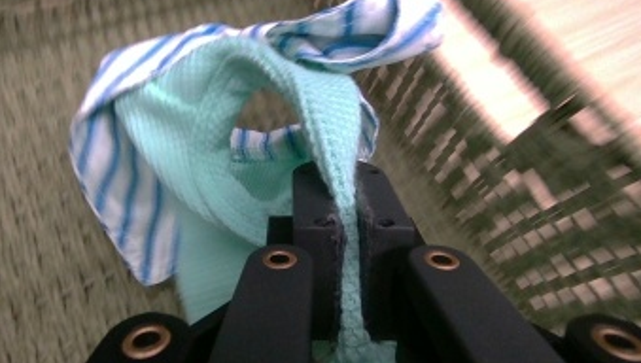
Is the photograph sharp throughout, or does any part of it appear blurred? Parts of the photograph are blurred, most noticeably the woven surface on the right-hand side.
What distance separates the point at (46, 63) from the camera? Close to 24.1 centimetres.
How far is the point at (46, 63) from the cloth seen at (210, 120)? Straight line: 18.6 centimetres.
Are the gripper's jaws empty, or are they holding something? Holding fabric
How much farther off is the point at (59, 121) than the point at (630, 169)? It's 8.8 centimetres farther away.
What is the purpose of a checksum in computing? A checksum is used to detect whether data has been altered or corrupted during storage or transmission.
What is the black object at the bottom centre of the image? It is a two-jawed gripper with copper-coloured fasteners.
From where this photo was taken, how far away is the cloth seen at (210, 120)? 12.6 centimetres.
